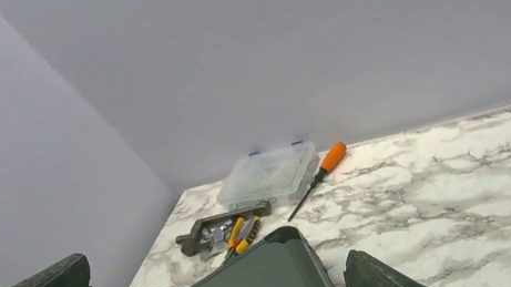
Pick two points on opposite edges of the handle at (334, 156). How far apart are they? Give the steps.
Physical span ~ 6.3 cm
Edges: (324, 169), (344, 144)
Span in the image = sqrt((344 - 324)**2 + (169 - 144)**2) = 32 px
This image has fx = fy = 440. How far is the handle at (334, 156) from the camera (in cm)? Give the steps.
Distance = focal length * physical span / span in the image = 440 * 6.3 / 32 = 86.6 cm
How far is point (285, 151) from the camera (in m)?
0.92
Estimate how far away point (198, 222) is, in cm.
95.3
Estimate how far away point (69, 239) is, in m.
0.95
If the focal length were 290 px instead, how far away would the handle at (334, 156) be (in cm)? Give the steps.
Distance = focal length * physical span / span in the image = 290 * 6.3 / 32 = 57.1 cm
